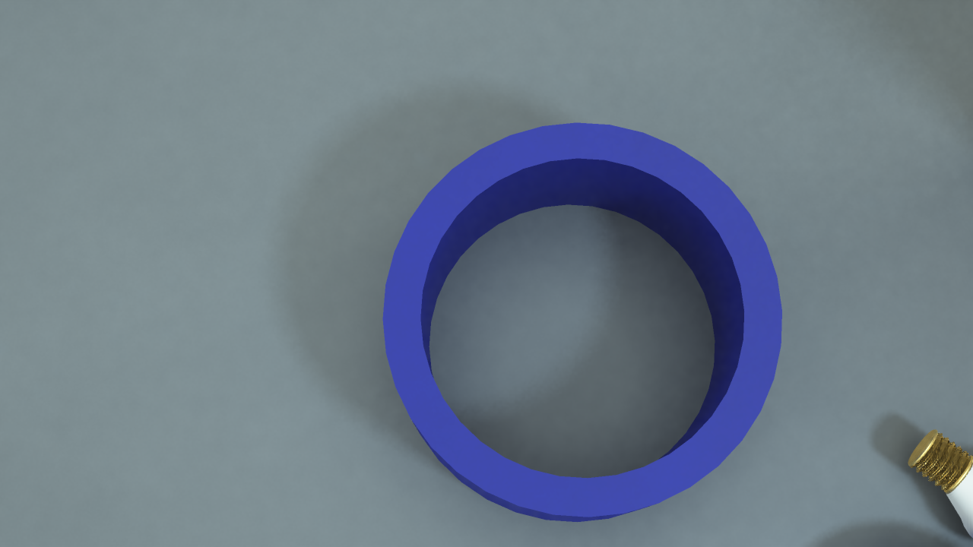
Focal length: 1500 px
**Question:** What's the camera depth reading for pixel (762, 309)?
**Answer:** 35.3 centimetres

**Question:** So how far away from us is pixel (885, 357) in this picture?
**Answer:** 39.9 centimetres

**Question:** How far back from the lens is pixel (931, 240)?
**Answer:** 40.4 centimetres

